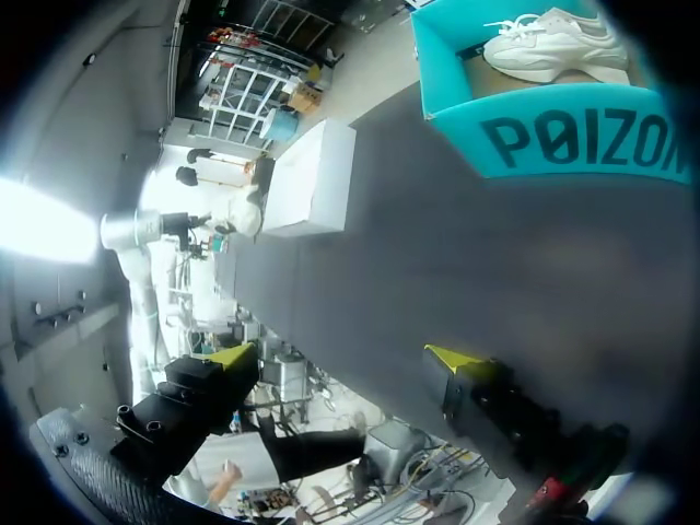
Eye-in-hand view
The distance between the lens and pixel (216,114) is 3.23 m.
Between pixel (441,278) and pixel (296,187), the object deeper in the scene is pixel (296,187).
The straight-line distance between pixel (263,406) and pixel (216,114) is 4.74 m.
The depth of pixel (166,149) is 3.33 m.
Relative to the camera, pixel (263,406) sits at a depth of 1.79 m.
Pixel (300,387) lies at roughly 1.96 m from the camera.
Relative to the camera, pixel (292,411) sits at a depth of 2.17 m.
